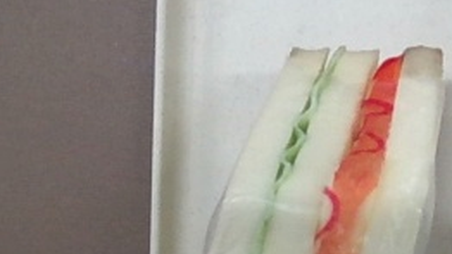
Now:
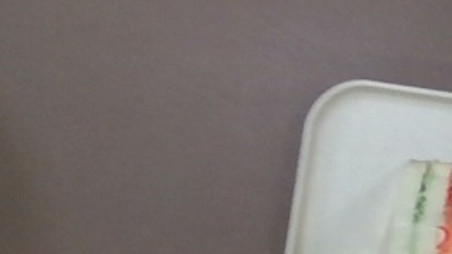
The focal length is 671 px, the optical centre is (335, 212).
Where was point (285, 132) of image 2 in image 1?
out of view
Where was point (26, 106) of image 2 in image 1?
out of view
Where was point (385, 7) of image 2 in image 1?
out of view
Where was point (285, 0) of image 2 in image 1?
out of view
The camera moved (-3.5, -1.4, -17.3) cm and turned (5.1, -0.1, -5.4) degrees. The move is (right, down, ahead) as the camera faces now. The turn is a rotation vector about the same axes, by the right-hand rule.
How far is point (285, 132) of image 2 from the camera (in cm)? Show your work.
Match in image 1: out of view, so can't triangulate
Estimated depth ≈ 41.6 cm
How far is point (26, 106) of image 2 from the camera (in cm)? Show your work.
Match in image 1: out of view, so can't triangulate
Estimated depth ≈ 43.7 cm
